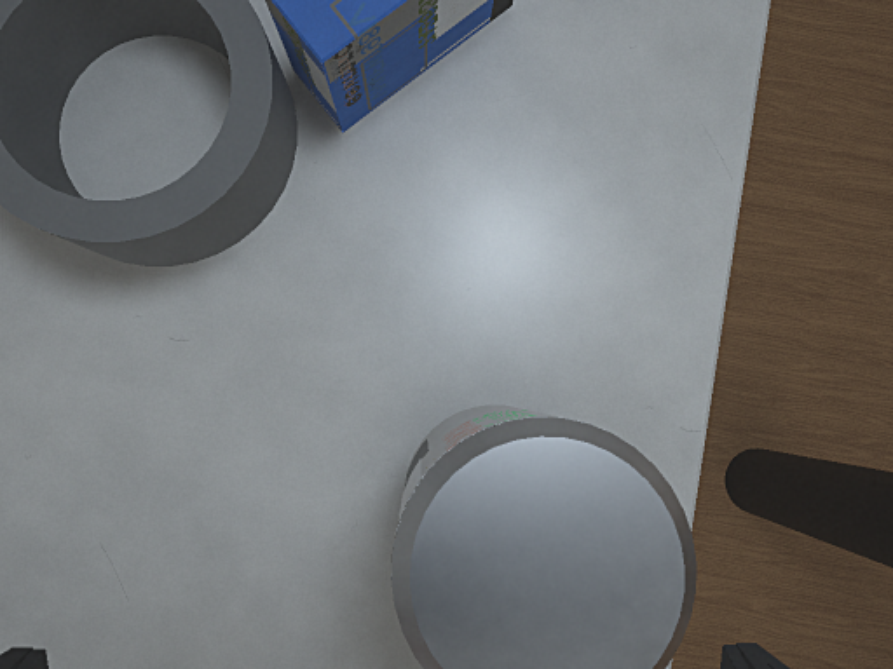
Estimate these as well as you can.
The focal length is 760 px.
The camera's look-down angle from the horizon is 86°.
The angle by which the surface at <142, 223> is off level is 0°.
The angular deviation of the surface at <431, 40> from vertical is 0°.
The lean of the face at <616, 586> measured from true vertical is 90°.
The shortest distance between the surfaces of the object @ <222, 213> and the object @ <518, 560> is 10.0 cm.
